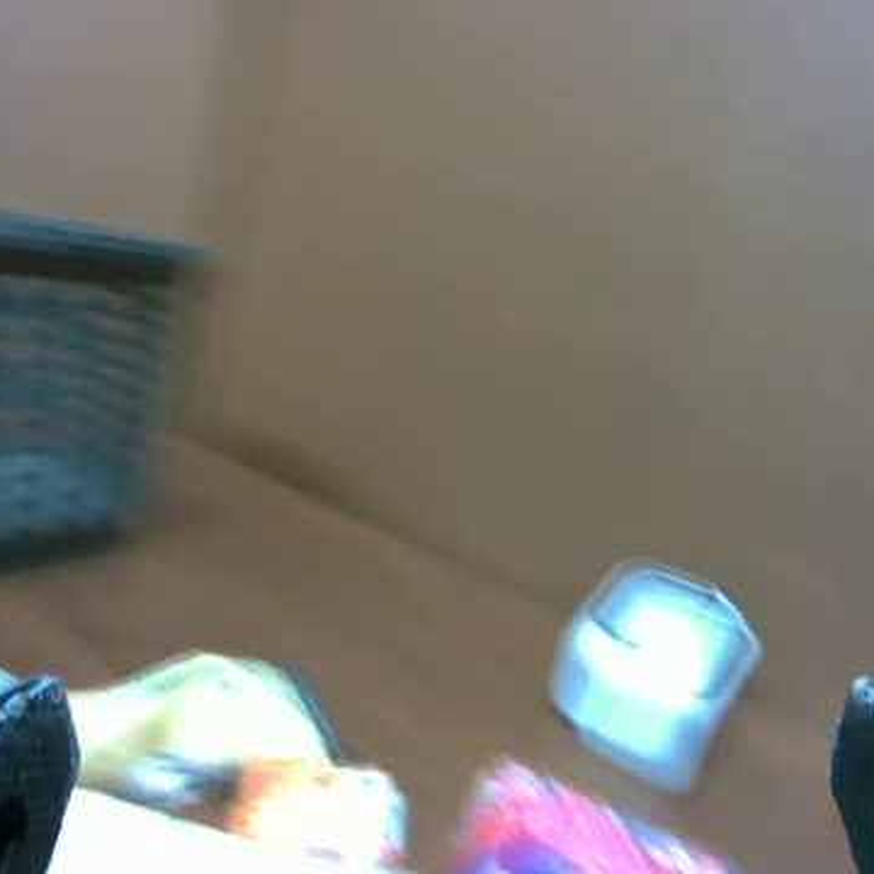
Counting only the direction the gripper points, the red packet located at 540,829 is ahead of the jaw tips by 17.3 centimetres.
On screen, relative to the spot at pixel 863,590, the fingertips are lower.
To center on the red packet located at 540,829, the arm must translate right.
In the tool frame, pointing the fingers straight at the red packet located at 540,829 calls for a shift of 3.9 centimetres to the right and 23.4 centimetres down.
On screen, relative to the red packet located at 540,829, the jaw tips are higher.
